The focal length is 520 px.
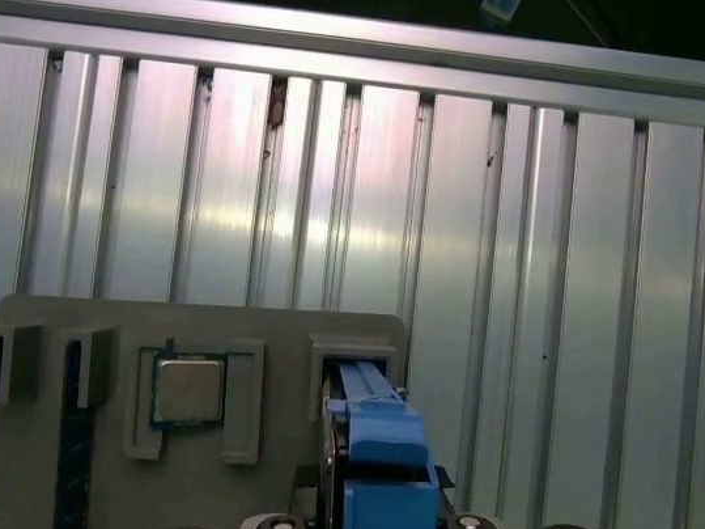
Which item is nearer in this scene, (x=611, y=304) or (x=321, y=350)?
(x=321, y=350)

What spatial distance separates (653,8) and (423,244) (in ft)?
4.120

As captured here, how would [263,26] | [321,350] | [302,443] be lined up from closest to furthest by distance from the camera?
[321,350] → [302,443] → [263,26]

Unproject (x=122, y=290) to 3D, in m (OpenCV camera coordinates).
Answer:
(-0.120, 0.013, 0.267)

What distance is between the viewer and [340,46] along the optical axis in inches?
11.16

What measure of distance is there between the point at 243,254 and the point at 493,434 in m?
0.163

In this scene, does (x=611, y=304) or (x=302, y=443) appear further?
(x=611, y=304)

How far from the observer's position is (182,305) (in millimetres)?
260

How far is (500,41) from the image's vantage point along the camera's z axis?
0.941 ft

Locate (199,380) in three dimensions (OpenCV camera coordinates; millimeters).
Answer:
(-75, 57, 251)

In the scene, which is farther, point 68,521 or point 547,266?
point 547,266

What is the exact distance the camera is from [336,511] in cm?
12.1

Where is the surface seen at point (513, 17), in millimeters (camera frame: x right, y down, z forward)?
(356, -546, 1169)

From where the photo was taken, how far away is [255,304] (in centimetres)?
27.1

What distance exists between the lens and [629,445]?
28.0cm

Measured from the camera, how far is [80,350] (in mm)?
238

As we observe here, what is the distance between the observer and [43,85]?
27.1 cm

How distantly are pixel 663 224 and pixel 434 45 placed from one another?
0.159 meters

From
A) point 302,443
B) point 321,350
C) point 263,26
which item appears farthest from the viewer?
point 263,26

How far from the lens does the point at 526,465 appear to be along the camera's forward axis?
276 millimetres

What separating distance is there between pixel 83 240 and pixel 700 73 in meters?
0.345

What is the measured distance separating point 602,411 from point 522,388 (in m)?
0.046

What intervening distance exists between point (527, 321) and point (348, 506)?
7.67 inches
